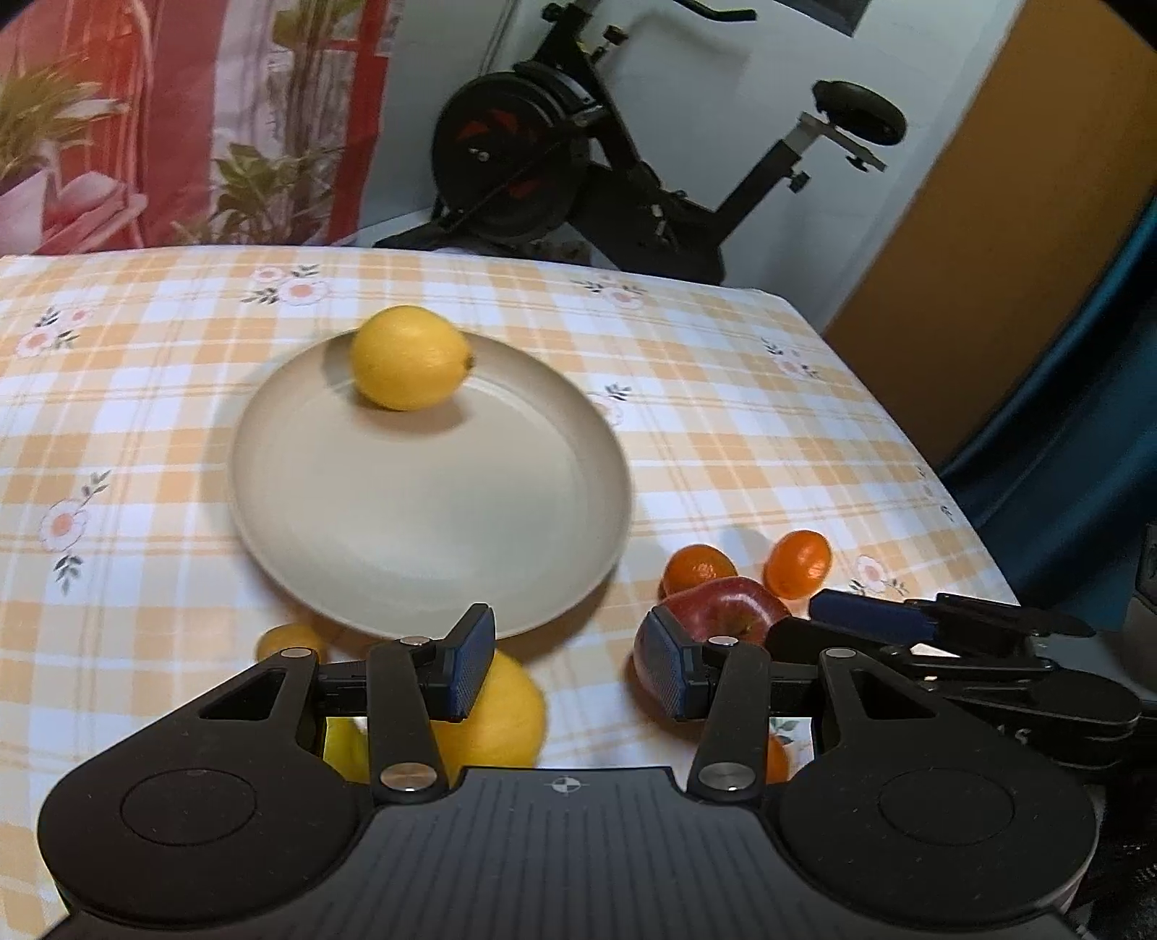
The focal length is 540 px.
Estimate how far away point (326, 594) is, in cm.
19.8
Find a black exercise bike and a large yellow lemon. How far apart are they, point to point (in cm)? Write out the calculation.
Black exercise bike: pixel (515, 171), depth ≈ 116.1 cm
Large yellow lemon: pixel (411, 357), depth ≈ 25.2 cm
Gap in the image plane ≈ 71.8 cm
Depth gap = 116.1 - 25.2 = 90.9 cm
Total distance = sqrt(gap in the image plane^2 + depth gap^2) = sqrt(71.8^2 + 90.9^2) = 115.8 cm
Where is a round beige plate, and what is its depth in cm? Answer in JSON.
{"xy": [391, 520], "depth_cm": 24.4}
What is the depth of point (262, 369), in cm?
27.9
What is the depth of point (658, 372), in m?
0.396
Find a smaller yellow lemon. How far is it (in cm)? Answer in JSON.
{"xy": [311, 634], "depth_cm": 18.2}
